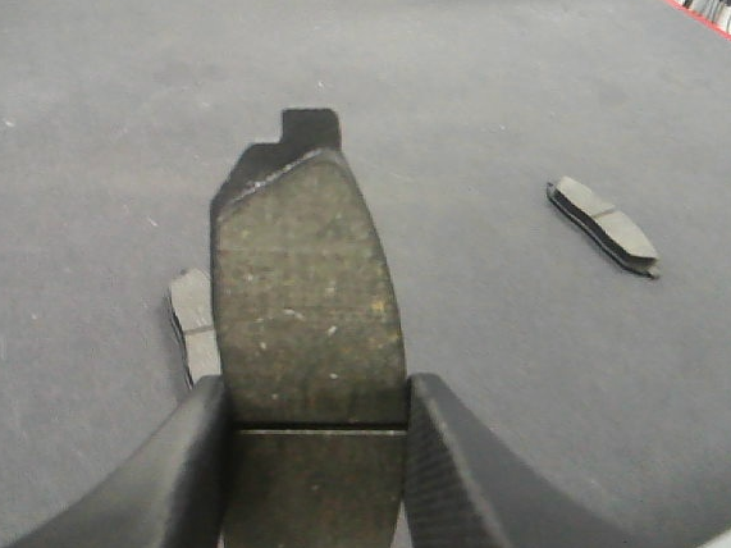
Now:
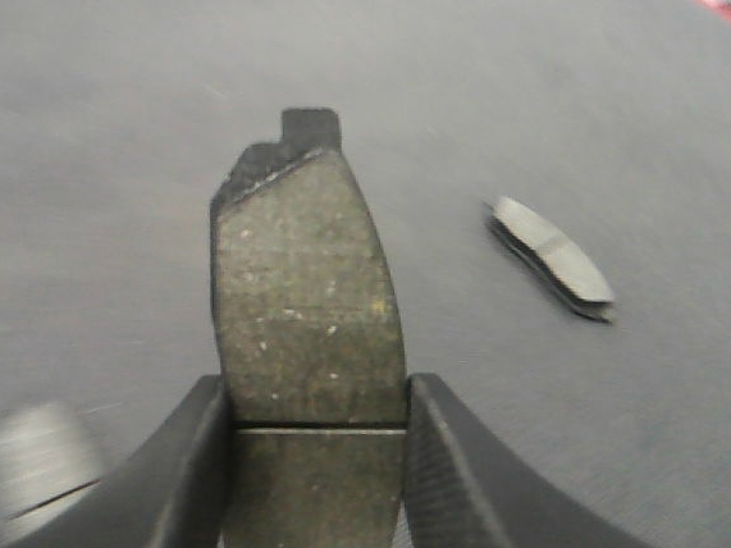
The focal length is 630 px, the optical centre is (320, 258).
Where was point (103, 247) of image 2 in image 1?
hidden
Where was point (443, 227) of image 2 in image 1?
[509, 195]
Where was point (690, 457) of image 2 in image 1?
[724, 383]
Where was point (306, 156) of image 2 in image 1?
moved
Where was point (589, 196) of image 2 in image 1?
[639, 185]
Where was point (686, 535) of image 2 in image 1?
[718, 438]
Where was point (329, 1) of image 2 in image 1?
[414, 28]
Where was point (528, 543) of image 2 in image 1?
on the gripper
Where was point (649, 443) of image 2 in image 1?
[687, 368]
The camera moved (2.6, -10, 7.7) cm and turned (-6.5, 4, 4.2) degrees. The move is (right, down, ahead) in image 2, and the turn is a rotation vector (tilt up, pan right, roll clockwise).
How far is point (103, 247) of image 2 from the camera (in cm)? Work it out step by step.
Match in image 1: hidden, so can't triangulate
Depth: about 39.9 cm
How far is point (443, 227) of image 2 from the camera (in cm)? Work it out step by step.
Match in image 1: (509, 195)
Lens distortion: small
With the camera's turn undone = (509, 195) rotated by (6.5, -4, -4.2) degrees = (457, 111)
Parallax in y = 111 - 227 = -116 px
Pixels from centre = 111 - 258 = -147 px
Depth = (focal length * move down - pixels from centre * move ahead) / parallax = (630 * (-10) - (-147) * 7.7) / (-116) = (-6300 - (-1131.9)) / (-116) = -5168.1 / (-116) = 44.6 cm
